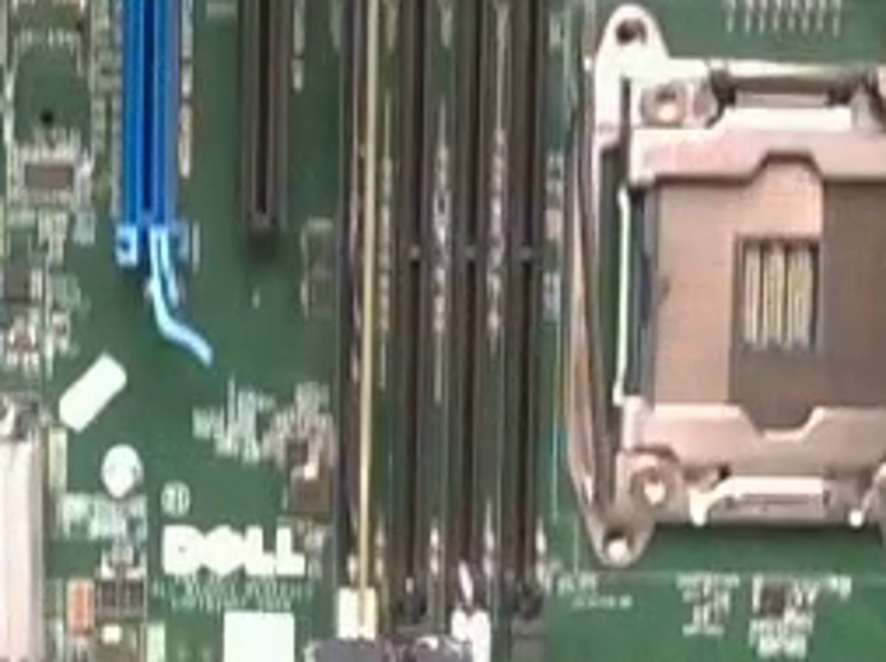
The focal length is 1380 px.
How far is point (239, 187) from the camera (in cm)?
25.6
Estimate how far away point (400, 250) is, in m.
0.254
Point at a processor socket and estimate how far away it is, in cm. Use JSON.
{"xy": [775, 267], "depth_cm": 25.5}
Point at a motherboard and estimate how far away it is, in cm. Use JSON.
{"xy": [407, 152], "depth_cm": 25.3}
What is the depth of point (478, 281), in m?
0.254
